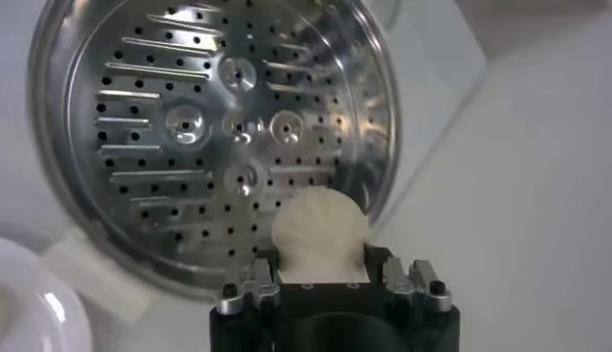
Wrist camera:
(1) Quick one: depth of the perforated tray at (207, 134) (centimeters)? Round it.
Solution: About 30 cm from the camera.
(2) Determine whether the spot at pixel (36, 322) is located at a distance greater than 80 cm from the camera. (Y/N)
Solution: N.
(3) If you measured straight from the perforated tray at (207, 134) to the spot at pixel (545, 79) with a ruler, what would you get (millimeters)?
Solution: They're about 609 mm apart.
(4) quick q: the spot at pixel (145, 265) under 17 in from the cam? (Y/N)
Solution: Y.
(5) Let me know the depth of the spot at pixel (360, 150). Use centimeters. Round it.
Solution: Depth: 36 cm.
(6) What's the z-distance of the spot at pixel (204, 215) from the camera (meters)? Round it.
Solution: 0.31 m.
